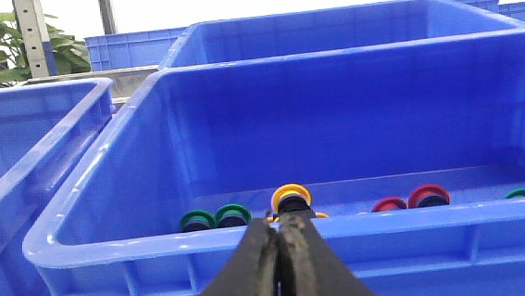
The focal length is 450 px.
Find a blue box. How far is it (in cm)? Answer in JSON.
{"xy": [363, 124], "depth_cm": 52.3}
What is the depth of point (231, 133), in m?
0.52
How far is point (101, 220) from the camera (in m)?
0.29
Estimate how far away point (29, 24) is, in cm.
129.8
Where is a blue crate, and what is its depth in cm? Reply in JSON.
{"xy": [388, 22], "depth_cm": 80.4}
